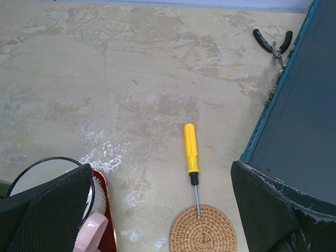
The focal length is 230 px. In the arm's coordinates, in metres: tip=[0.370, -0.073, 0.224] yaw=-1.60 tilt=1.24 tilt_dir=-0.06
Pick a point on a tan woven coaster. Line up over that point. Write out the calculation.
Tan woven coaster: at (204, 234)
Spot straight below the gripper: (157, 199)
Error right in the picture: about 0.069 m
Error up in the picture: about -0.048 m
Picture right, in the arm's axes = (cos(yaw), sin(yaw)) = (cos(-1.60), sin(-1.60)) = (-0.029, -1.000)
Picture up, in the arm's axes = (-sin(yaw), cos(yaw)) = (1.000, -0.029)
Move = error right * picture right + error up * picture up = 0.069 * (-0.029, -1.000) + (-0.048) * (1.000, -0.029) = (-0.050, -0.068) m
New position = tip + move = (0.370, -0.073) + (-0.050, -0.068) = (0.320, -0.141) m
Distance to move = sqrt((-0.050)^2 + (-0.068)^2) = 0.084 m
Lined up already (within 0.02 m)? 0.084 >= 0.02, so no
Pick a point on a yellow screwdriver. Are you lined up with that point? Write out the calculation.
Yellow screwdriver: at (191, 152)
Spot straight below the gripper: (157, 199)
Error right in the picture: about 0.051 m
Error up in the picture: about 0.070 m
Picture right, in the arm's axes = (cos(yaw), sin(yaw)) = (cos(-1.60), sin(-1.60)) = (-0.029, -1.000)
Picture up, in the arm's axes = (-sin(yaw), cos(yaw)) = (1.000, -0.029)
Move = error right * picture right + error up * picture up = 0.051 * (-0.029, -1.000) + 0.070 * (1.000, -0.029) = (0.069, -0.053) m
New position = tip + move = (0.370, -0.073) + (0.069, -0.053) = (0.439, -0.126) m
Distance to move = sqrt(0.069^2 + (-0.053)^2) = 0.087 m
Lined up (within 0.02 m)? 0.087 >= 0.02, so no
